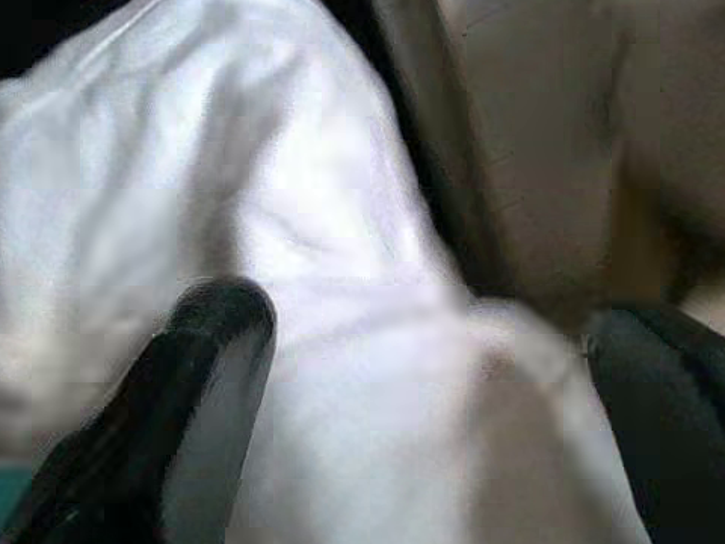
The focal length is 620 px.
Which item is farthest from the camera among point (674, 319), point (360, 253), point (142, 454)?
point (360, 253)

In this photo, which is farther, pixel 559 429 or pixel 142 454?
pixel 559 429

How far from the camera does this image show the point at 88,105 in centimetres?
18.1

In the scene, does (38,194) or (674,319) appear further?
(38,194)

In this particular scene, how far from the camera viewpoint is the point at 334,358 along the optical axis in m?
0.122

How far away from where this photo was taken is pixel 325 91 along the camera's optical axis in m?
0.160

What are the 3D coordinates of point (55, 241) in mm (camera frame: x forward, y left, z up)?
(173, 86, 9)

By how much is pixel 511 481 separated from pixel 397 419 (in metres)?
0.022

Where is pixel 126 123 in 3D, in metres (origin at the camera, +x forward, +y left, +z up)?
(0.176, 0.067, 0.042)

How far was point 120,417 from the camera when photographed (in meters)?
0.070

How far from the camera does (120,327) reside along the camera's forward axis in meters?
0.153

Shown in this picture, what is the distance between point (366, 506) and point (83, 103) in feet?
0.479

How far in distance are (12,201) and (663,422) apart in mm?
175

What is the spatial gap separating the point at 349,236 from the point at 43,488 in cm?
8.9

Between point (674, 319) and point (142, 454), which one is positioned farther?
point (674, 319)

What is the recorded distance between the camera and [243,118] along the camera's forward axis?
15.5cm

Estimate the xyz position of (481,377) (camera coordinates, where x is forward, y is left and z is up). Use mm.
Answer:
(116, -22, -20)

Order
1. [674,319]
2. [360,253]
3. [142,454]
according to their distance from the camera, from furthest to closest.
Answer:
1. [360,253]
2. [674,319]
3. [142,454]

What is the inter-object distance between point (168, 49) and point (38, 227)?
0.208ft

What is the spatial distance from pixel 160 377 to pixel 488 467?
0.058m

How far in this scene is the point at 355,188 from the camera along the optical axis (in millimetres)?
150

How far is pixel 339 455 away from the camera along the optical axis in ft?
0.342

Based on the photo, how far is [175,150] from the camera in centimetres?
16.4
